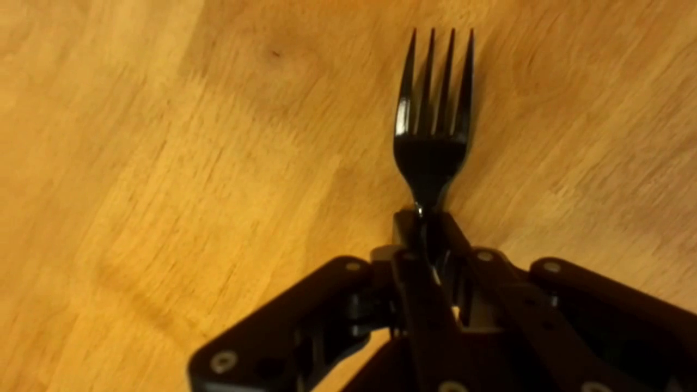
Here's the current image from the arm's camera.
Question: Which sits further from the lens, the point at (147,219) or the black fork near (432,158)?
Answer: The point at (147,219) lies farther out.

Question: Distance, the point at (623,48) to the black fork near (432,158)? Round it.
Answer: They're about 8 centimetres apart.

Question: Can you tell how much farther the camera is from the point at (623,48) than from the point at (535,335)? Round it.
Answer: Around 6 centimetres deeper.

Question: Seen from the camera, which is farther off, the point at (136,277) or the point at (235,145)?
Answer: Farther: the point at (136,277)

